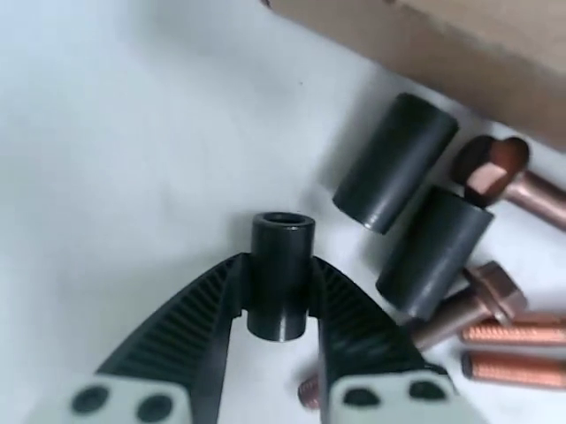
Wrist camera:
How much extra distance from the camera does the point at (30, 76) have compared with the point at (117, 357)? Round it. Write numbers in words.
Three centimetres
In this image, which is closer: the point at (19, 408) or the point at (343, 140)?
The point at (343, 140)
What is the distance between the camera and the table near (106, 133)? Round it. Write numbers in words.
Twelve centimetres
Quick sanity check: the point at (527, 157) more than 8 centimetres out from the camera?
Yes
